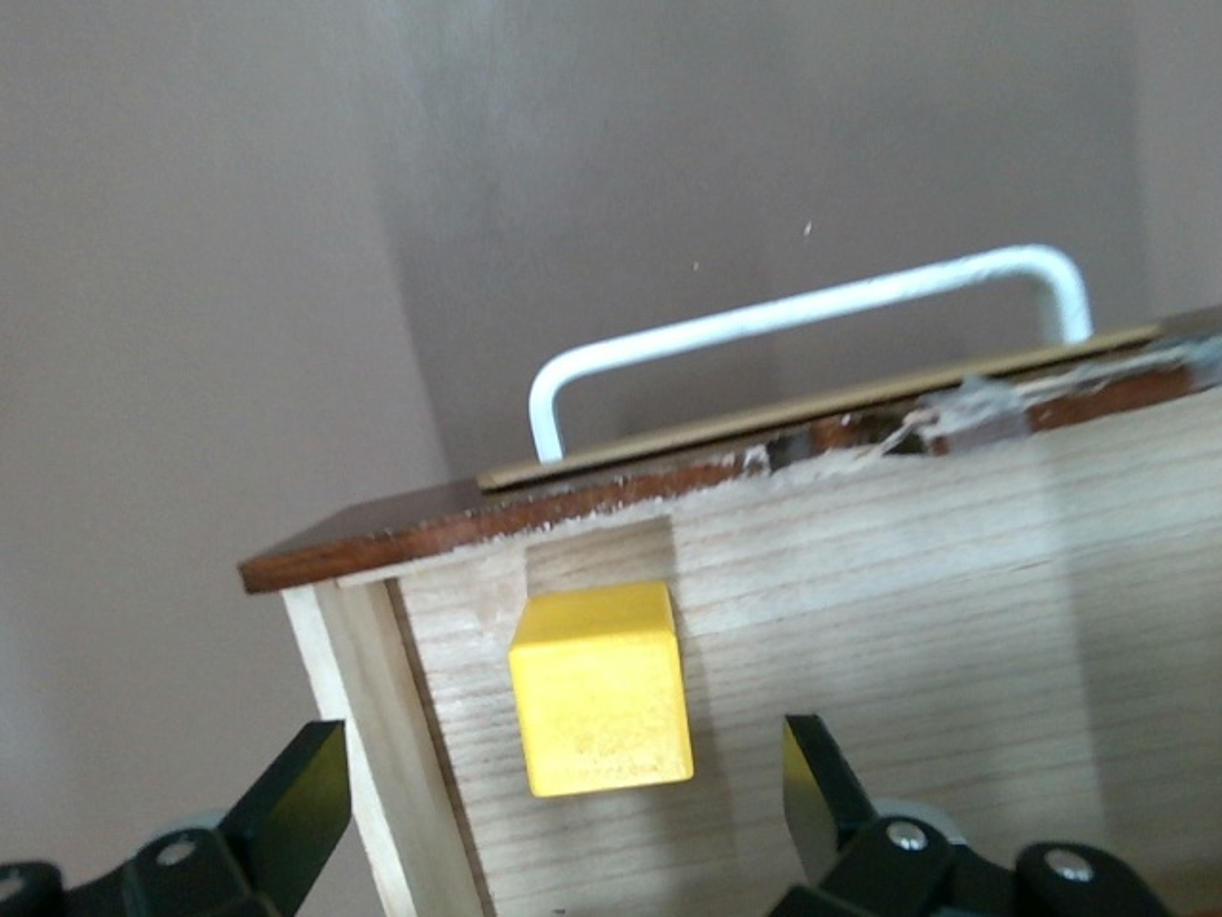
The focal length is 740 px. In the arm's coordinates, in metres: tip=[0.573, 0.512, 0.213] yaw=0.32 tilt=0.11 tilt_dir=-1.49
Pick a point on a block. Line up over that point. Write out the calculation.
Block: at (600, 690)
Spot straight below the gripper: (582, 620)
Error right in the image ≈ 0.006 m
Error up in the image ≈ -0.018 m
Image right, in the arm's axes = (cos(yaw), sin(yaw)) = (cos(0.32), sin(0.32)) = (0.949, 0.315)
Image up, in the arm's axes = (-sin(yaw), cos(yaw)) = (-0.315, 0.949)
Move = error right × image right + error up × image up = 0.006 × (0.949, 0.315) + (-0.018) × (-0.315, 0.949) = (0.011, -0.015) m
Target = tip + move = (0.573, 0.512) + (0.011, -0.015) = (0.584, 0.497) m
Distance to move = √(0.011² + (-0.015)²) = 0.019 m
Lined up already (within 0.02 m)? 0.019 < 0.02, so yes
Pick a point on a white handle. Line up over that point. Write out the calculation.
White handle: at (799, 308)
Spot straight below the gripper: (582, 620)
Error right in the image ≈ 0.063 m
Error up in the image ≈ 0.090 m
Image right, in the arm's axes = (cos(yaw), sin(yaw)) = (cos(0.32), sin(0.32)) = (0.949, 0.315)
Image up, in the arm's axes = (-sin(yaw), cos(yaw)) = (-0.315, 0.949)
Move = error right × image right + error up × image up = 0.063 × (0.949, 0.315) + 0.090 × (-0.315, 0.949) = (0.031, 0.105) m
Target = tip + move = (0.573, 0.512) + (0.031, 0.105) = (0.604, 0.617) m
Distance to move = √(0.031² + 0.105²) = 0.109 m
Lined up already (within 0.02 m)? 0.109 ≥ 0.02, so no
